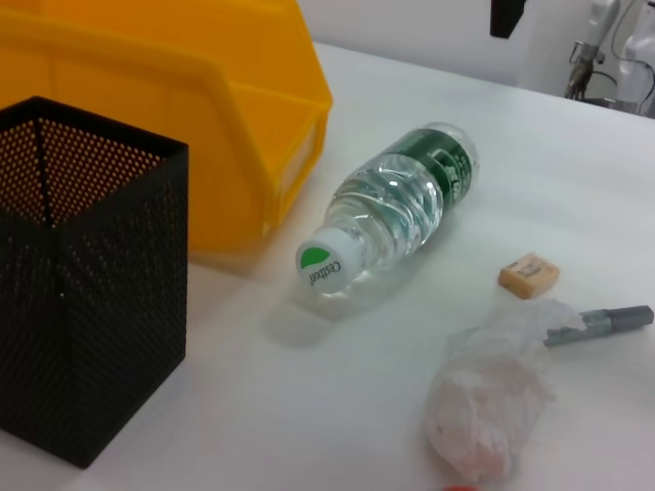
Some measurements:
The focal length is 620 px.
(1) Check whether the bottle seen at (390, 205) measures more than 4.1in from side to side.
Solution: No
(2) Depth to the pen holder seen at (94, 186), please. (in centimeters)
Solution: Approximately 25.8cm
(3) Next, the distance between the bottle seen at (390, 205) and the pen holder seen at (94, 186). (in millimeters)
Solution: Approximately 155mm
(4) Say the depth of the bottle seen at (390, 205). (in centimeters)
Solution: Approximately 34.2cm
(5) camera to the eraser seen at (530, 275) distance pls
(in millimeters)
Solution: Approximately 371mm
